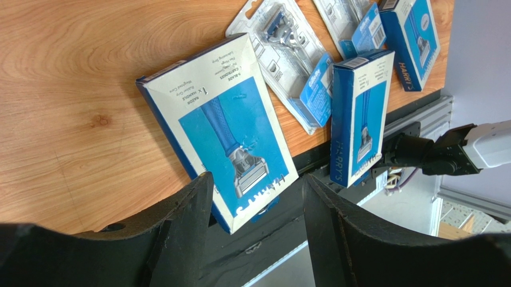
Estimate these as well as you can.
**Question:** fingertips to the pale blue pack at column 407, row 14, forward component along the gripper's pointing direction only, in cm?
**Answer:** 35.1

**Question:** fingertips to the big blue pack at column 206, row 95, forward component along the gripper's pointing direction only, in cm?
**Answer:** 11.1

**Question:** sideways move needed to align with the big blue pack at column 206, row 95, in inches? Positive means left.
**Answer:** 1.9

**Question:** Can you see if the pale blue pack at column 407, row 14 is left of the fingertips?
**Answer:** No.

